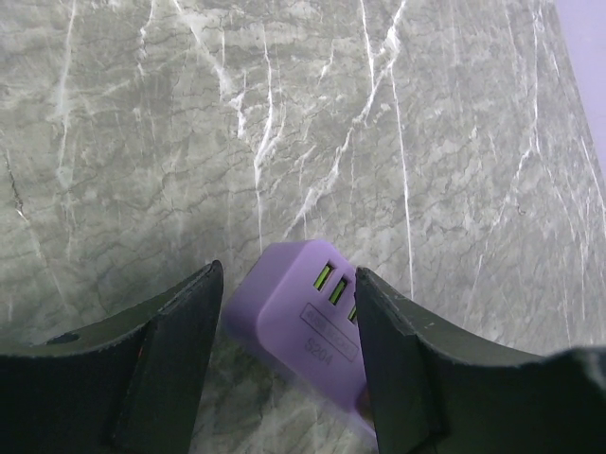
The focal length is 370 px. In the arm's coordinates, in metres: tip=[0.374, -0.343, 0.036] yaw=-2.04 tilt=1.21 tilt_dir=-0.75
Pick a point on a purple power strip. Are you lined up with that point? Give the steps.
Purple power strip: pixel (289, 312)
Spot straight below the gripper: (286, 273)
Error right in the picture ≈ -0.003 m
Error up in the picture ≈ -0.016 m
Picture right, in the arm's axes = (cos(yaw), sin(yaw)) = (cos(-2.04), sin(-2.04)) = (-0.452, -0.892)
Picture up, in the arm's axes = (-sin(yaw), cos(yaw)) = (0.892, -0.452)
Move = error right × picture right + error up × picture up = -0.003 × (-0.452, -0.892) + (-0.016) × (0.892, -0.452) = (-0.013, 0.010) m
Goal = tip + move = (0.374, -0.343) + (-0.013, 0.010) = (0.361, -0.333) m
Length of the move = √((-0.013)² + 0.010²) = 0.016 m
Lined up (within 0.02 m)? 0.016 < 0.02, so yes
